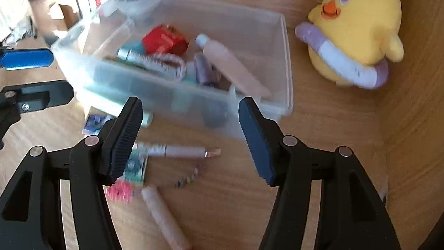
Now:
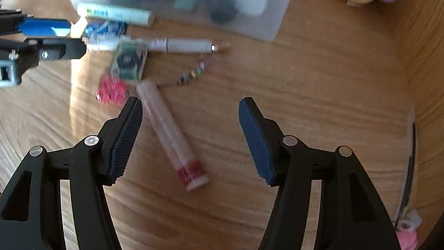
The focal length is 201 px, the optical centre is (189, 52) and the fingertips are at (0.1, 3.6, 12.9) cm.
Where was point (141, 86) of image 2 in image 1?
[145, 189]
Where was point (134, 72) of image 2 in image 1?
[138, 176]
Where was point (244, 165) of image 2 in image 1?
[228, 247]
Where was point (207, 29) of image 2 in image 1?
[201, 131]
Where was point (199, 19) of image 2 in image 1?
[194, 123]
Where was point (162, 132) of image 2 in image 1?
[165, 228]
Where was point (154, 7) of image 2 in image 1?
[152, 107]
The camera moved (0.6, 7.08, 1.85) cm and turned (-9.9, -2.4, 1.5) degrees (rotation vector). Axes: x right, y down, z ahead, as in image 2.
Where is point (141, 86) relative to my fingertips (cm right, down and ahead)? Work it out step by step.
In image 1: (145, 189)
Lens distortion: too large to triangulate
Depth by eye ≈ 14.5 cm
Right of the camera = (x − centre x) × depth ÷ focal length = (141 − 189) × 14.5 ÷ 201 = -3.5 cm
Down from the camera = (y − centre y) × depth ÷ focal length = (86 − 52) × 14.5 ÷ 201 = 2.5 cm
From the fingertips = (right, down, depth) − fingertips = (-3.5, 2.5, 14.5) − (0.1, 3.6, 12.9) = (-3.6, -1.1, 1.6) cm
Would the fingertips close on that exact spot? no
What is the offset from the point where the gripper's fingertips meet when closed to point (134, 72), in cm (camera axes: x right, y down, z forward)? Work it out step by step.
In image 1: (138, 176)
Lens distortion: too large to triangulate
Depth by eye ≈ 15.3 cm
Right of the camera = (x − centre x) × depth ÷ focal length = (134 − 189) × 15.3 ÷ 201 = -4.2 cm
Down from the camera = (y − centre y) × depth ÷ focal length = (72 − 52) × 15.3 ÷ 201 = 1.5 cm
From the fingertips = (right, down, depth) − fingertips = (-4.2, 1.5, 15.3) − (0.1, 3.6, 12.9) = (-4.3, -2.1, 2.4) cm
Would the fingertips close on that exact spot? no
